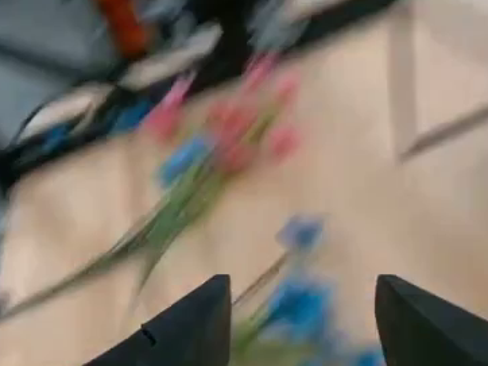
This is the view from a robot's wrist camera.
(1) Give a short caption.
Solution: Gripper above pink and blue flowers
(2) am I lined up on the blue blossoms at (297, 303) to within 50 millimetres
(Y/N)
Solution: N
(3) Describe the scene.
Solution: A blurry view shows pink and blue flowers with green stems lying on a pale, light wood-coloured surface. Two dark gripper fingers reach in from the bottom edge, near a group of blue flowers. Dark, indistinct shapes run along the top left.
(4) Along the approach direction, how far must the gripper still advance to reach the blue blossoms at (297, 303) in millimetres? Roughly is fine.
Solution: 177 millimetres more.
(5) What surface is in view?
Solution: A pale, light wood-coloured surface
